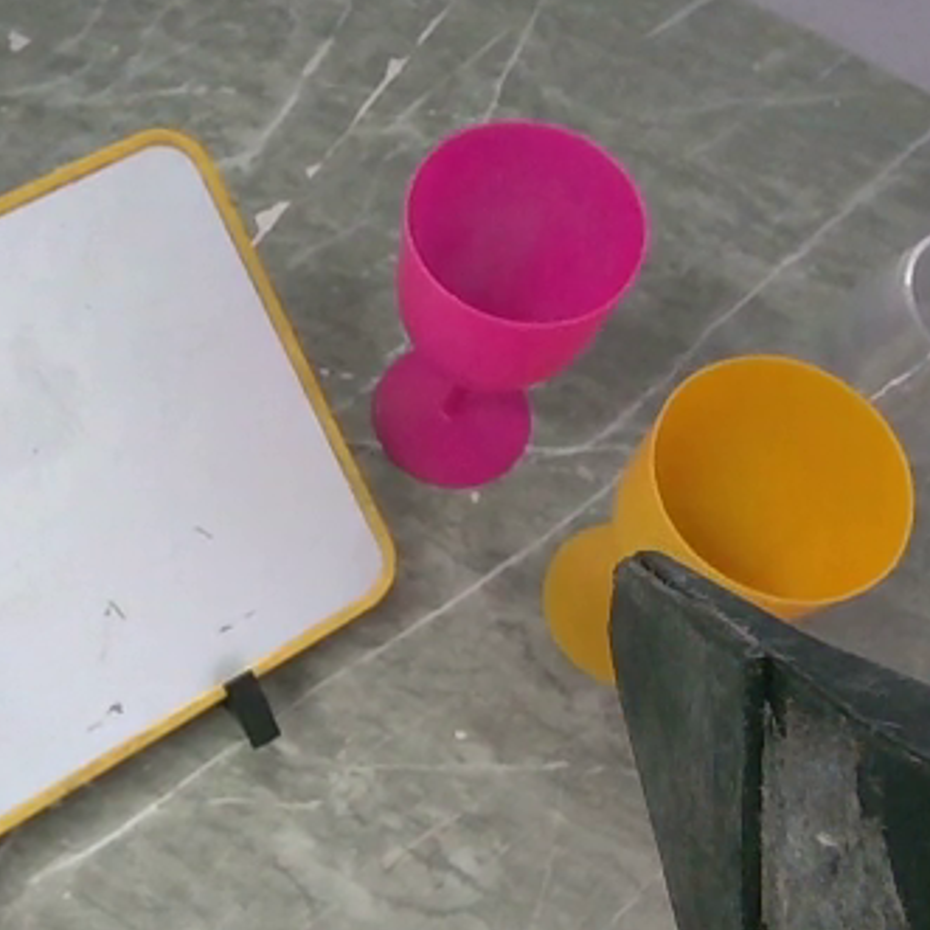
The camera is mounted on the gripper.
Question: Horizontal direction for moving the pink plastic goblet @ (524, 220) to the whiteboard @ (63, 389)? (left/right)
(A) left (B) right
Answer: A

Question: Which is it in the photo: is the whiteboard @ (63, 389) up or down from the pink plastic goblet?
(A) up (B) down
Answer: B

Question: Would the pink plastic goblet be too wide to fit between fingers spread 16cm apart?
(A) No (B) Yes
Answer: A

